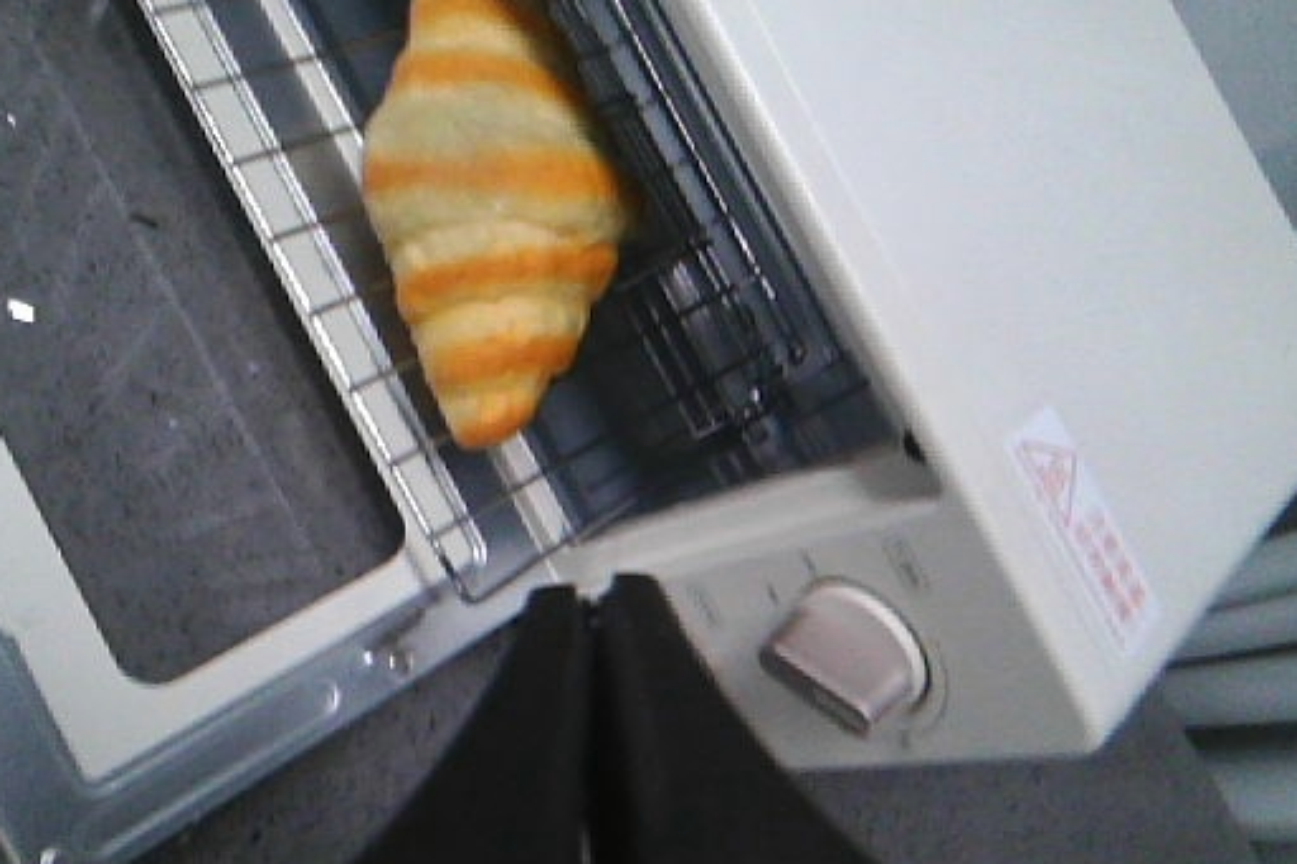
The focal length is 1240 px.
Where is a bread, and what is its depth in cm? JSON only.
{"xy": [500, 206], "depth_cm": 32.0}
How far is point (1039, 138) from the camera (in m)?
0.328
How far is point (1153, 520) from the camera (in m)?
0.306
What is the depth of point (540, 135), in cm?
32.8
